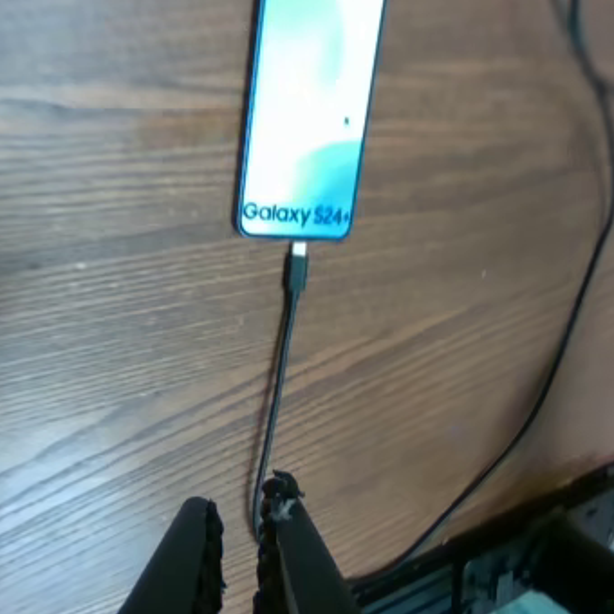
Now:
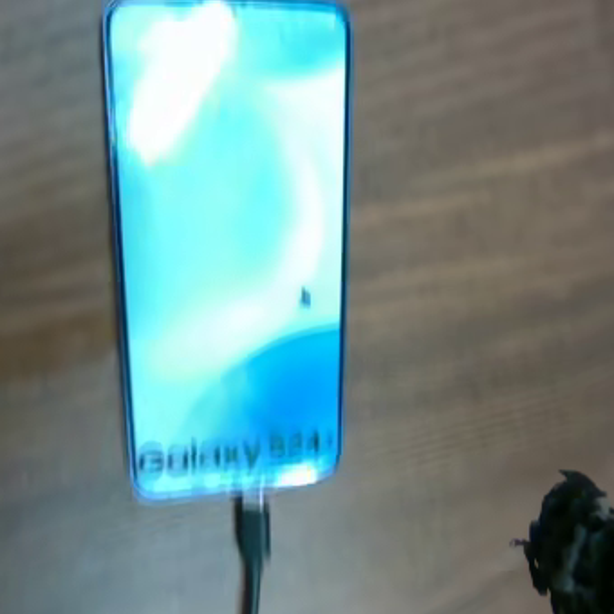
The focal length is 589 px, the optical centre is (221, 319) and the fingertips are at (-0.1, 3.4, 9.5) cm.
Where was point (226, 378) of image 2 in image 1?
[299, 163]
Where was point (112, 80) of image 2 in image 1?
out of view
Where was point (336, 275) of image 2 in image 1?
[364, 109]
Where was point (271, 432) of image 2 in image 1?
[317, 204]
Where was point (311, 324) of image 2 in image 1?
[347, 137]
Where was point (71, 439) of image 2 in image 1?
[203, 189]
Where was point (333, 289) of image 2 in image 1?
[361, 118]
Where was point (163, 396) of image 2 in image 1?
[263, 168]
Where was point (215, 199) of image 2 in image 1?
[309, 47]
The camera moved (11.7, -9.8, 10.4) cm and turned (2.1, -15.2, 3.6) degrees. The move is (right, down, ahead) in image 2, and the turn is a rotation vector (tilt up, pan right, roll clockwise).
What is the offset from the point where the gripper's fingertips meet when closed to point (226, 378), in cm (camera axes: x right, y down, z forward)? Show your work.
Same point in image 1: (299, 163)
Lens distortion: small
With the camera's turn undone = (299, 163) rotated by (-2.1, 15.2, -3.6) degrees = (456, 166)
Shift in x = 456 - 226 = 230 px
Pixels from centre = 456 - 221 = 235 px
Depth = (focal length * move right - pixels from centre * move ahead) / shift = (589 * 11.7 - 235 * 10.4) / 230 = (6891.3 - 2444) / 230 = 4447.3 / 230 = 19.3 cm
Right of the camera = (x - centre x) * depth / focal length = (226 - 221) * 19.3 / 589 = 0.2 cm
Down from the camera = (y - centre y) * depth / focal length = (378 - 319) * 19.3 / 589 = 1.9 cm
From the fingertips = (right, down, depth) - fingertips = (0.2, 1.9, 19.3) - (-0.1, 3.4, 9.5) = (0.3, -1.5, 9.8) cm
Would the fingertips close on that exact spot? no
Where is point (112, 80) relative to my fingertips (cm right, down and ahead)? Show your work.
Same point in image 1: out of view, so can't triangulate
Depth by eye: about 16.9 cm
Right of the camera = (x - centre x) * depth / focal length = (112 - 221) * 16.9 / 589 = -3.1 cm
Down from the camera = (y - centre y) * depth / focal length = (80 - 319) * 16.9 / 589 = -6.9 cm
From the fingertips = (right, down, depth) - fingertips = (-3.1, -6.9, 16.9) - (-0.1, 3.4, 9.5) = (-3.0, -10.3, 7.4) cm
Would the fingertips close on that exact spot? no
